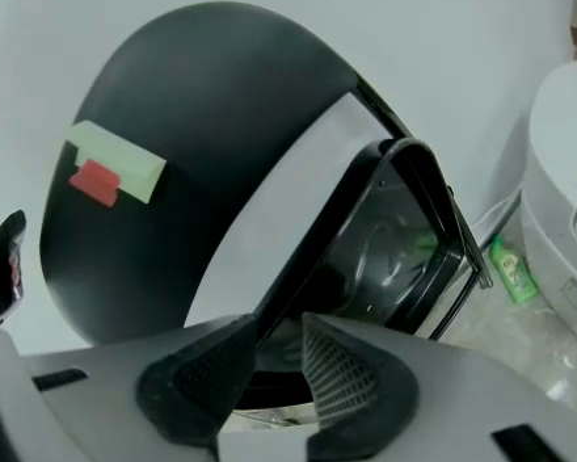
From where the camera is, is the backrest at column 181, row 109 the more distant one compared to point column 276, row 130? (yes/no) no
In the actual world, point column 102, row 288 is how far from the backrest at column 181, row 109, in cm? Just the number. 20.2
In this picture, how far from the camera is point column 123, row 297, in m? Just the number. 0.174
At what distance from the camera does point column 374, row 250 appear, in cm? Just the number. 28.9
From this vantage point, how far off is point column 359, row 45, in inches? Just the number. 7.5
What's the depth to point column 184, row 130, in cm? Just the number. 13.8
